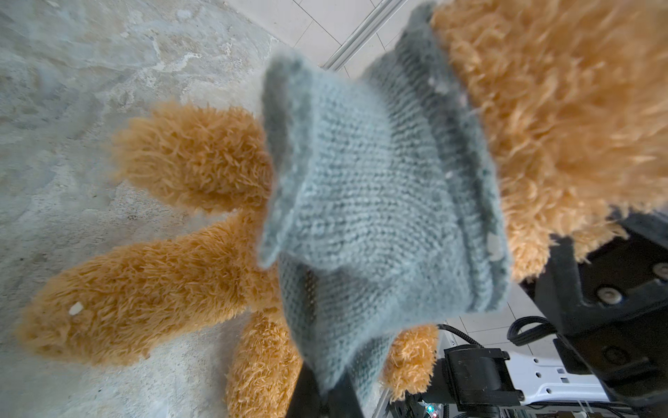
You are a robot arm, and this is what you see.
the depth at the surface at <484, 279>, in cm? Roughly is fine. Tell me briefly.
Looks like 6 centimetres.
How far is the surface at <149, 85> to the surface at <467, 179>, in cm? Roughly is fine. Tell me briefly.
Estimated: 34 centimetres.
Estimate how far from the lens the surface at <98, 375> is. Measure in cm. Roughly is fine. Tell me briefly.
Close to 16 centimetres.
